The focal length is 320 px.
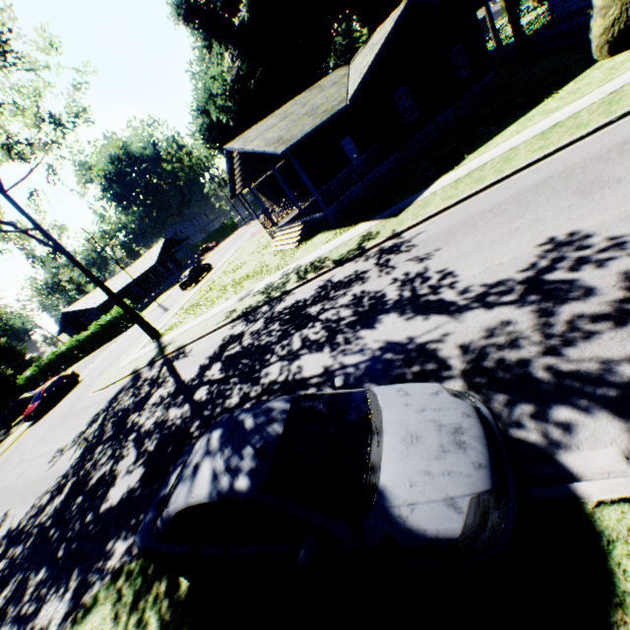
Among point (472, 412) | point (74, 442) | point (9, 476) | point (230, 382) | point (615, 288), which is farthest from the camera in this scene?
point (9, 476)

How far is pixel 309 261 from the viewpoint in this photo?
47.3 feet

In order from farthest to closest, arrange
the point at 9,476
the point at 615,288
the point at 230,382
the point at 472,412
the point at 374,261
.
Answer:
the point at 9,476
the point at 374,261
the point at 230,382
the point at 615,288
the point at 472,412

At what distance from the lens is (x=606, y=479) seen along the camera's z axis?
2842 millimetres

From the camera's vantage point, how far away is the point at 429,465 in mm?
2922

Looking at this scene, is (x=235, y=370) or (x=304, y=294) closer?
(x=235, y=370)

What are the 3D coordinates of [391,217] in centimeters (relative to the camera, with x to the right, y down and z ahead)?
(300, -386, 1240)

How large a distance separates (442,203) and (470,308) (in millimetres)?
5931

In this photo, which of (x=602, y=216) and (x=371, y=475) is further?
(x=602, y=216)

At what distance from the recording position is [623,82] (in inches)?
370

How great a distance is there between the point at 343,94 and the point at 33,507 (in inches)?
864

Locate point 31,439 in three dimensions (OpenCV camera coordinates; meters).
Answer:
(-18.63, 8.20, 20.73)

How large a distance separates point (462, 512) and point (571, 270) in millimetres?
4541

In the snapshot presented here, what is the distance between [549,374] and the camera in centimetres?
400

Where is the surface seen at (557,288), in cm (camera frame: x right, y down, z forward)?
(383, -41, 497)

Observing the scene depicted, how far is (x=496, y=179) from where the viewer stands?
9.30 meters

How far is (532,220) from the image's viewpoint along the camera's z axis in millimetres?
6832

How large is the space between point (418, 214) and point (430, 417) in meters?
9.12

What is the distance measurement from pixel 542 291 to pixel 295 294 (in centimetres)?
842

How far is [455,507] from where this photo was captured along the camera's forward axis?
260cm

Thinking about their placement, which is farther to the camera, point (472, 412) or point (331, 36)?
point (331, 36)

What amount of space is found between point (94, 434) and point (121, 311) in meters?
31.3

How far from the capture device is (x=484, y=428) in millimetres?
3123
